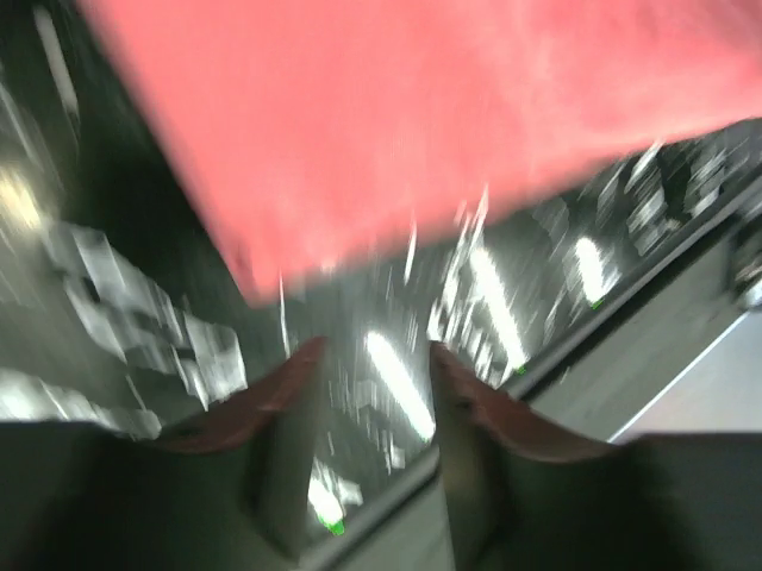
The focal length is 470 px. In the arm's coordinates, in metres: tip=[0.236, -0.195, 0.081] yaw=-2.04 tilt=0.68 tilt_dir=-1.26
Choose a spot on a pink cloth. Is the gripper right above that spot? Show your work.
Pink cloth: at (318, 124)
Going straight down, the gripper lands at: (298, 276)
Error right in the picture: about 0.009 m
Error up in the picture: about 0.065 m
Picture right, in the arm's axes = (cos(yaw), sin(yaw)) = (cos(-2.04), sin(-2.04)) = (-0.452, -0.892)
Picture up, in the arm's axes = (-sin(yaw), cos(yaw)) = (0.892, -0.452)
Move = error right * picture right + error up * picture up = 0.009 * (-0.452, -0.892) + 0.065 * (0.892, -0.452) = (0.054, -0.037) m
New position = tip + move = (0.236, -0.195) + (0.054, -0.037) = (0.290, -0.232) m
Length of the move = sqrt(0.054^2 + (-0.037)^2) = 0.065 m
Lined up (within 0.02 m)? 0.065 >= 0.02, so no
